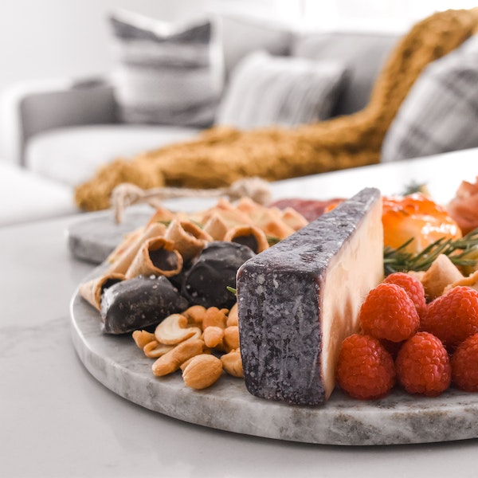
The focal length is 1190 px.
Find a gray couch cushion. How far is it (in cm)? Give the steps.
Location: (94, 148)
Opposite edges: (27, 161), (196, 129)
Apparent size = sqrt((196 - 27)**2 + (161 - 129)**2) = 172 px
True size ~ 62.4 cm
Depth = focal length * true size / apparent size = 1190 * 62.4 / 172 = 431.7 cm
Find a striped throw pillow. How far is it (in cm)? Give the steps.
Location: (280, 91)
Opposite edges: (221, 100), (342, 81)
Apparent size = sqrt((342 - 221)**2 + (100 - 81)**2) = 122 px
True size ~ 43.2 cm
Depth = focal length * true size / apparent size = 1190 * 43.2 / 122 = 421.4 cm
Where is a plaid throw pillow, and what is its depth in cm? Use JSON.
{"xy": [472, 100], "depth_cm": 317.8}
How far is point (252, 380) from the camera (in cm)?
140.6
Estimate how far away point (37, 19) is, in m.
6.04
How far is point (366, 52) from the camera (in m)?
4.16
